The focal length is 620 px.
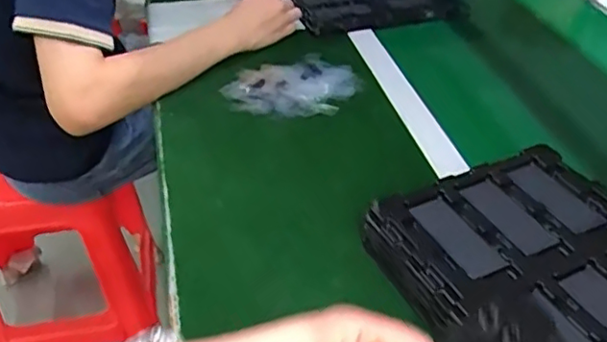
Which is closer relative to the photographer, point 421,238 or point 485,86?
point 421,238

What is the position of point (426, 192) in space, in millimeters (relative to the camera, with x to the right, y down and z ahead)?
(117, 21, 586)

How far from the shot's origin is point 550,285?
0.49 meters

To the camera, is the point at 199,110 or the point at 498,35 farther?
the point at 498,35

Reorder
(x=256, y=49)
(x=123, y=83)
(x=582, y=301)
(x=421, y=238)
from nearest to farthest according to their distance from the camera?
(x=582, y=301) → (x=421, y=238) → (x=123, y=83) → (x=256, y=49)

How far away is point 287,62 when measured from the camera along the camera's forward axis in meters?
0.88

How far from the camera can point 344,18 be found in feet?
3.22

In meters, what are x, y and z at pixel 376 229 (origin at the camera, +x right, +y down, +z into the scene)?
(0.067, 0.054, 0.572)

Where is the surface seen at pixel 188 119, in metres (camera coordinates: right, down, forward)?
(-0.143, -0.064, 0.766)

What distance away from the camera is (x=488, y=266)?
51.2cm

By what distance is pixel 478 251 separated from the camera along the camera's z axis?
52.7 cm

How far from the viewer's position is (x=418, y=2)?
98.6 centimetres

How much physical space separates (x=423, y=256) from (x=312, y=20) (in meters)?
0.56

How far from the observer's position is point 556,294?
48.8 cm

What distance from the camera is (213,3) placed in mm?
1040

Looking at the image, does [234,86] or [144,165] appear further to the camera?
[144,165]

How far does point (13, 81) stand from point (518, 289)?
0.71m

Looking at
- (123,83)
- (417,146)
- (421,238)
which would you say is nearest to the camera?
(421,238)

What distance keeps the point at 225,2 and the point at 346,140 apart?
1.508 ft

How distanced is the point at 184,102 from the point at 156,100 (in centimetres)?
3.7

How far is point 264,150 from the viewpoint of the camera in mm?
697

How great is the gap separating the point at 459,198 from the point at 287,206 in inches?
6.55

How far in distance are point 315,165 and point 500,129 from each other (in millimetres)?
557
